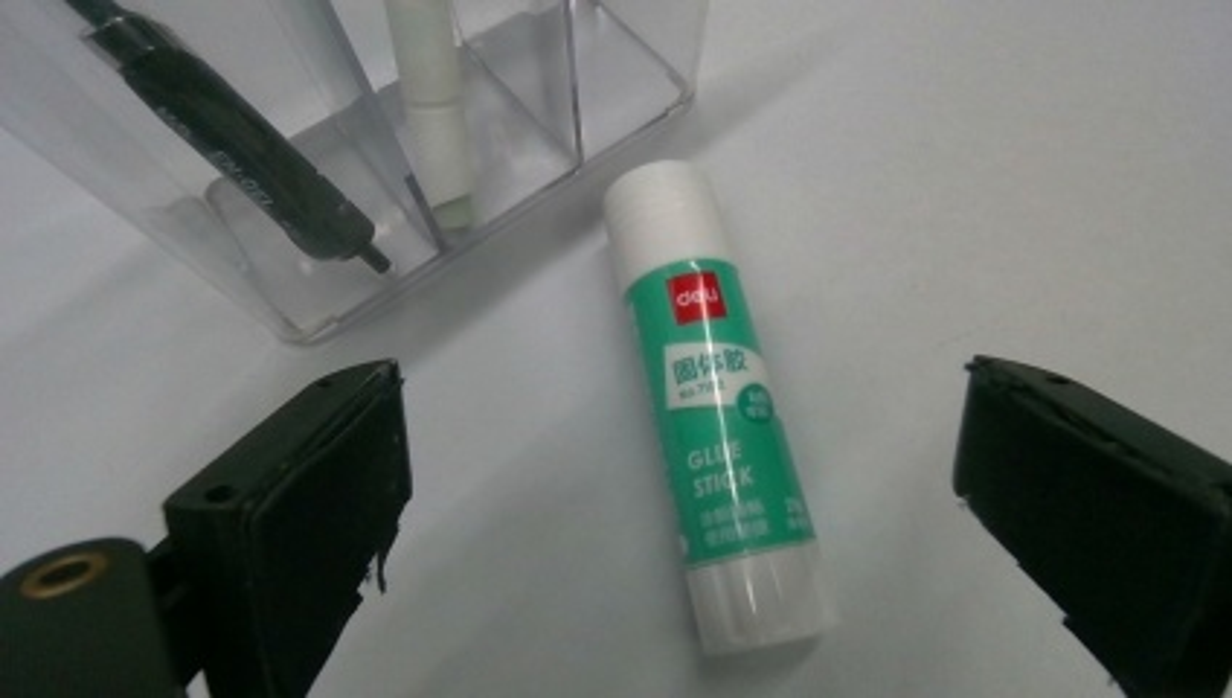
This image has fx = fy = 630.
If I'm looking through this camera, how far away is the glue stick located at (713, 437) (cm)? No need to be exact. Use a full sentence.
The glue stick located at (713, 437) has a depth from the camera of 11 cm.
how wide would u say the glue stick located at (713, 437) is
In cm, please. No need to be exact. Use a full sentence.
The glue stick located at (713, 437) is approximately 2 cm in width.
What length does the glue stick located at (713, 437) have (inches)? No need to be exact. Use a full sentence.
The span of the glue stick located at (713, 437) along its longest direction is 4 in.
